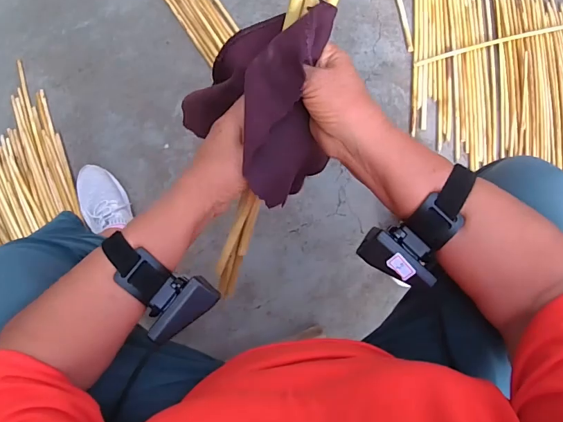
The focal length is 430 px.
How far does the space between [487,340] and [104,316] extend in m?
0.333

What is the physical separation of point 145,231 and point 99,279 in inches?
2.13

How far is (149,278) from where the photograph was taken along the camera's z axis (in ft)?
1.067

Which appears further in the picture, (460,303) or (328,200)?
(328,200)

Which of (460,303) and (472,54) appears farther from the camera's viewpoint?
(472,54)

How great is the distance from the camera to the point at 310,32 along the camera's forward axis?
29.3 centimetres

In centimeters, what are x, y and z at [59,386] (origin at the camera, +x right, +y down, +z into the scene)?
(-15.8, 13.4, 26.3)

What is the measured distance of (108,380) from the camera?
0.343 metres

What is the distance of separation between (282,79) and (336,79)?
4.3 centimetres

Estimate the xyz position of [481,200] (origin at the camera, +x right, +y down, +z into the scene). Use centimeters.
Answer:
(15.3, -0.5, 30.0)

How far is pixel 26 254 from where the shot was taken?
1.206 feet

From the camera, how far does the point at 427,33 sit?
0.848 meters

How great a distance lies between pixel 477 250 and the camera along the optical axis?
29.7cm

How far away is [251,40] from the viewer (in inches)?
13.49

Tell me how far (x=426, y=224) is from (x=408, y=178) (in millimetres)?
38

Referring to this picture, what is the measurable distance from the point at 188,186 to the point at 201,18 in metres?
0.625

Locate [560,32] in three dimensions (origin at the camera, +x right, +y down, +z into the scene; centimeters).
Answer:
(74.1, -43.2, 85.8)

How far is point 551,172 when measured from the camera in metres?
0.349

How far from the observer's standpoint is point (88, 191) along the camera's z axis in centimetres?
73.1

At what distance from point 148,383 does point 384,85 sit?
28.13 inches
